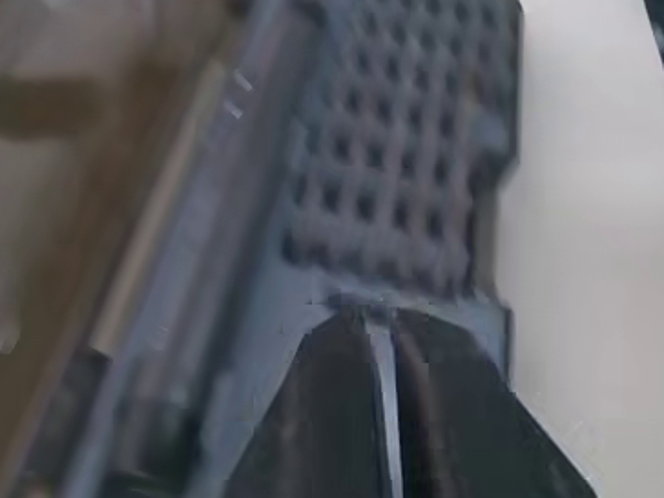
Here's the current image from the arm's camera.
Prompt: Which is farther from the spot the photo was taken from, the spot at 340,6 or the spot at 48,274? Answer in JSON.
Response: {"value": "spot at 340,6"}

Prompt: The spot at 542,259 — depth? (in centimetres) Roughly is fine. Answer in JSON.
Response: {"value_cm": 19}

Prompt: Estimate the extra distance from the camera to the spot at 424,26 compared with the spot at 460,305. (in centimetres) Roughly is fine. Answer in JSON.
Response: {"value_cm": 5}

Prompt: What depth does the camera see the spot at 462,88 at? (in centimetres) Roughly is fine. Answer in JSON.
Response: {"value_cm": 21}

Prompt: Say how far the spot at 542,259 is from the spot at 340,6. (in centimetres) Roughly is fine. Answer in JSON.
Response: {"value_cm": 10}

Prompt: Check whether the distance from the camera to the spot at 183,345 is below 10cm. Answer in JSON.
Response: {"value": false}

